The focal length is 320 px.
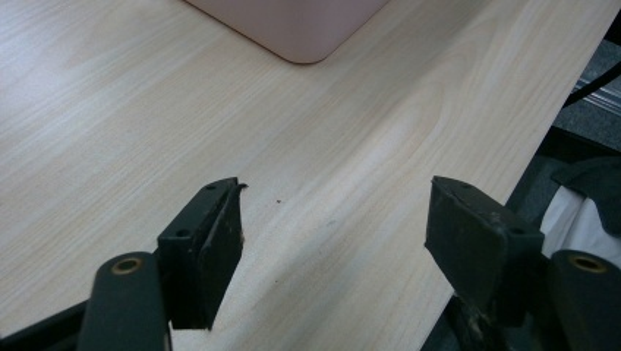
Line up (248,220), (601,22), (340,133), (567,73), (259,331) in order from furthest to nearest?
(601,22) → (567,73) → (340,133) → (248,220) → (259,331)

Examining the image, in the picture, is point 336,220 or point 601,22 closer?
point 336,220

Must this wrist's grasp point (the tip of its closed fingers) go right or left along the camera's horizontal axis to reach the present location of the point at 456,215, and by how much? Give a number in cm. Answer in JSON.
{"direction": "right", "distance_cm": 2.9}

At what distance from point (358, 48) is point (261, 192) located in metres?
0.12

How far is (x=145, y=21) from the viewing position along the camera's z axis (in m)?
0.21

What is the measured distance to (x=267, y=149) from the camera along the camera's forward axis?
16.7cm

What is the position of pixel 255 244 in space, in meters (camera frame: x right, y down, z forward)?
(-0.025, 0.031, 0.143)

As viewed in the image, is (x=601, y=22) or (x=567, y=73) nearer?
(x=567, y=73)

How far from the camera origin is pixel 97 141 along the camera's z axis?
0.554ft

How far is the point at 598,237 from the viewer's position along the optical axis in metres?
0.25

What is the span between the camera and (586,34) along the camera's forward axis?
8.32 inches

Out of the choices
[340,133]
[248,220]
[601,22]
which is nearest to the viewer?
[248,220]

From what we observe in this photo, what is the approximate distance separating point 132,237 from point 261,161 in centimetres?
6.9

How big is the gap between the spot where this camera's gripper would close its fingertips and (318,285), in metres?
0.04

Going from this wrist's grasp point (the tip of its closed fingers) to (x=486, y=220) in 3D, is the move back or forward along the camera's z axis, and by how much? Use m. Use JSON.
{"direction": "back", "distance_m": 0.041}

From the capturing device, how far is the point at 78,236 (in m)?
0.14

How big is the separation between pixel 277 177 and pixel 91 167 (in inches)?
3.76

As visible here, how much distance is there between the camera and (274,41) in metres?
0.19

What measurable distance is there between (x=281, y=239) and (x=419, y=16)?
18.1cm

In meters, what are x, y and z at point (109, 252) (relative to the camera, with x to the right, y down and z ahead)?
(-0.090, 0.034, 0.141)

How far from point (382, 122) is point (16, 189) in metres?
0.19

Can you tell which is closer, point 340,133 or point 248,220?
point 248,220

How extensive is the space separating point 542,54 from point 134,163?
0.25 meters

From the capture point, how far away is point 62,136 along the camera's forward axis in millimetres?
170

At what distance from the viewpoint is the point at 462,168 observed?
0.16 metres

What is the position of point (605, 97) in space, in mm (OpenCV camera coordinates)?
(951, -254, 1018)

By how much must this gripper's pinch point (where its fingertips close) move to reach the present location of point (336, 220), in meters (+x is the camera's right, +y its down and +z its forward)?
(0.002, 0.013, 0.035)
